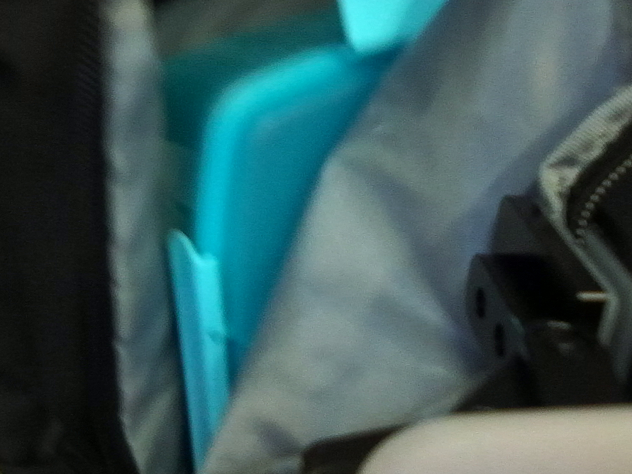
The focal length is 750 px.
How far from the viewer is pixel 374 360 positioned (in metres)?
0.176

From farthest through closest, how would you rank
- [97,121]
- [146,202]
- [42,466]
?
[42,466]
[146,202]
[97,121]

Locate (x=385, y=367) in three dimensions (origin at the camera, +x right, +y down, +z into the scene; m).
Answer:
(0.016, 0.030, 0.175)

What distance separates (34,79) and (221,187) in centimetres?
5.6

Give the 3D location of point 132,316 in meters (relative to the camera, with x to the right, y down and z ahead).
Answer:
(-0.053, 0.023, 0.210)

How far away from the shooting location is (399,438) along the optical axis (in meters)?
0.081

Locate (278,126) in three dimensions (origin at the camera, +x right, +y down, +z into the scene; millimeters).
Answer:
(-10, -30, 204)

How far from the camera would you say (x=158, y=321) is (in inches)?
8.86

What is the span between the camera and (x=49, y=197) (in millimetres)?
181

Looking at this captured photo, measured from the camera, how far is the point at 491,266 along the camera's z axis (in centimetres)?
14.5

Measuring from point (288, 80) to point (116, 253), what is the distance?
65 mm

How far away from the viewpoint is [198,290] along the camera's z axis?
0.698 feet

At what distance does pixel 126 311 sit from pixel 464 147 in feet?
0.332

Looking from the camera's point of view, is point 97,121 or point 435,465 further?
point 97,121

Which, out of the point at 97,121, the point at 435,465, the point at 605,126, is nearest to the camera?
the point at 435,465

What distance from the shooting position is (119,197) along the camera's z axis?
0.608ft

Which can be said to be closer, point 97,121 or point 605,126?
point 605,126

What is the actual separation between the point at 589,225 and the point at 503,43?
0.045m

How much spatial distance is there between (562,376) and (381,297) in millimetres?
71

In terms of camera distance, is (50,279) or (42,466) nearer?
(50,279)

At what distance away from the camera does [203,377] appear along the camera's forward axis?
231 millimetres

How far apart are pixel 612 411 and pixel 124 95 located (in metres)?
0.130

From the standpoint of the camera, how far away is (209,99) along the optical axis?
20.5 centimetres
